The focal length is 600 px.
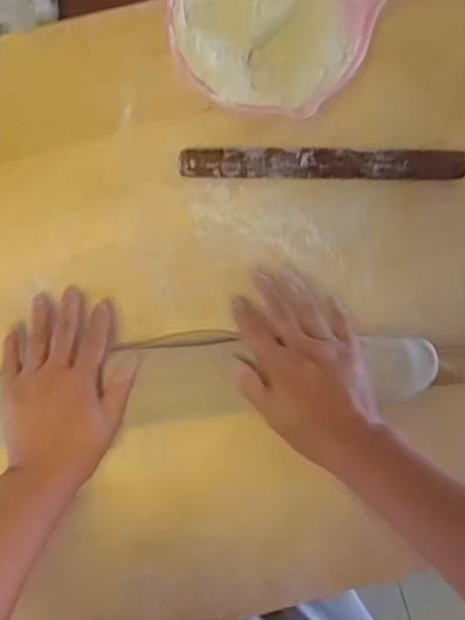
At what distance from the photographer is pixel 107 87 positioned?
526mm

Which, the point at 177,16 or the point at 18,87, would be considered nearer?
the point at 177,16

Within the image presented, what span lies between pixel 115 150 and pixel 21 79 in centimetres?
10.5

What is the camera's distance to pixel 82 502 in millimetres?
529

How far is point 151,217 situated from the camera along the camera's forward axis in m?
0.535

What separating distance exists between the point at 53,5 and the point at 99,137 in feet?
0.422

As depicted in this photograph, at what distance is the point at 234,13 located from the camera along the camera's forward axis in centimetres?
47.7

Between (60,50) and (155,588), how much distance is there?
0.491 m

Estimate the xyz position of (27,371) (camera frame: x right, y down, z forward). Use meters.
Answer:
(-0.161, 0.048, 0.453)

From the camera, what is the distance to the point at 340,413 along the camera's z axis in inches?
17.93

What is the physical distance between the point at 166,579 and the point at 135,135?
0.402 metres

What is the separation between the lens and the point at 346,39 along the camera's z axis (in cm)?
47.9

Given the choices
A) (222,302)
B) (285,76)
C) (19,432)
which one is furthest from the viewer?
(222,302)

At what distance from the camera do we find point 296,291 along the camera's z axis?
509 mm

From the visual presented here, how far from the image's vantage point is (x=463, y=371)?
0.536 meters

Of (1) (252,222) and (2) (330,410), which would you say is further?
(1) (252,222)

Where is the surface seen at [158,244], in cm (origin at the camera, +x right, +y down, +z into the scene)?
(-6.9, -5.9, 53.4)

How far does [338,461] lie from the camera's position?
455mm

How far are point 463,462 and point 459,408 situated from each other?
0.171ft

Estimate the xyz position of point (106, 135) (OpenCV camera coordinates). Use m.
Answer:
(-0.116, -0.159, 0.529)

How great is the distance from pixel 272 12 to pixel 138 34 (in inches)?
4.88

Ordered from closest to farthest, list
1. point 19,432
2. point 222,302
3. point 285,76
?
point 19,432 < point 285,76 < point 222,302

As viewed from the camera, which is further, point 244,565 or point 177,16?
point 244,565
